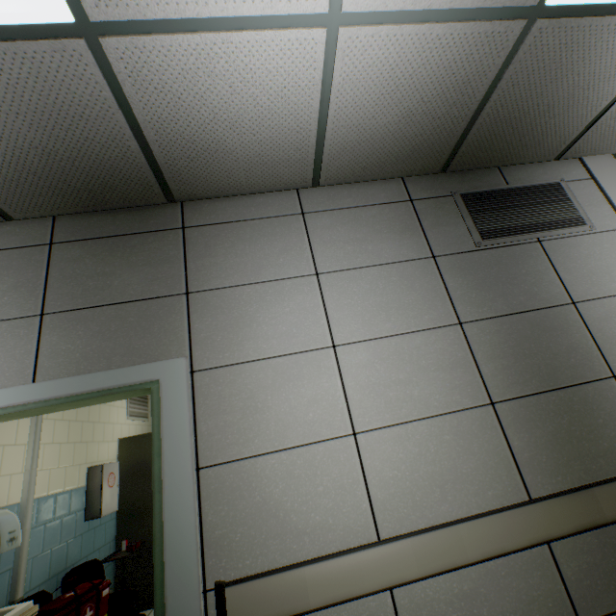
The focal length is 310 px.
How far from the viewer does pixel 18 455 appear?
2.91 meters

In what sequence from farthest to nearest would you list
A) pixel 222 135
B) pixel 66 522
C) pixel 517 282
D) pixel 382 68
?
1. pixel 66 522
2. pixel 517 282
3. pixel 222 135
4. pixel 382 68

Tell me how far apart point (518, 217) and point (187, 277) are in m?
2.38

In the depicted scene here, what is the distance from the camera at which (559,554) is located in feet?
4.90

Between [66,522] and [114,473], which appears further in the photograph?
[114,473]

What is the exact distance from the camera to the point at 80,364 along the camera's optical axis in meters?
1.69

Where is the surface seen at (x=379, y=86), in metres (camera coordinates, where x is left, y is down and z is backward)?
(-0.38, -1.19, -1.65)

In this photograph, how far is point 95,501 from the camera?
3729 millimetres

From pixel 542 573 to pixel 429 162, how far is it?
96.7 inches

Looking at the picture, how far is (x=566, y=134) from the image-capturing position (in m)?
2.25

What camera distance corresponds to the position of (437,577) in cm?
143

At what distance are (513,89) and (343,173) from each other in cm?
109

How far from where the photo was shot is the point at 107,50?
128cm

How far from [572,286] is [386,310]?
131 centimetres

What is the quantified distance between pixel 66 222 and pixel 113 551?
445 centimetres

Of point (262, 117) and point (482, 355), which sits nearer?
point (262, 117)

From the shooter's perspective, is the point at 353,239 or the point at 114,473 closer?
the point at 353,239

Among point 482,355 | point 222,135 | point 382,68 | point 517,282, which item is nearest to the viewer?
point 382,68

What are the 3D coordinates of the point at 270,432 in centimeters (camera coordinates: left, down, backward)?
(19, 66, -162)

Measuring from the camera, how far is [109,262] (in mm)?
1934

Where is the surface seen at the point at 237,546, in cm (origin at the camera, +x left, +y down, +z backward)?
(33, 110, -143)

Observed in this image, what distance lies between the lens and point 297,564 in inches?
54.3

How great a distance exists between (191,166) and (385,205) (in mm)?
1332
